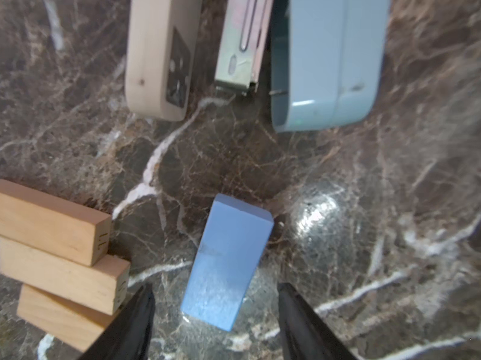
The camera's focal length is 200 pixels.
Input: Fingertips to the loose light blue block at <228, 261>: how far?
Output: 16 mm
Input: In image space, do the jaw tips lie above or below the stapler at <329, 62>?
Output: below
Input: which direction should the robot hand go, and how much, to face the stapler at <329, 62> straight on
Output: 32 mm right / 90 mm up
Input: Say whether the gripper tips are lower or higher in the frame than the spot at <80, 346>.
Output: higher
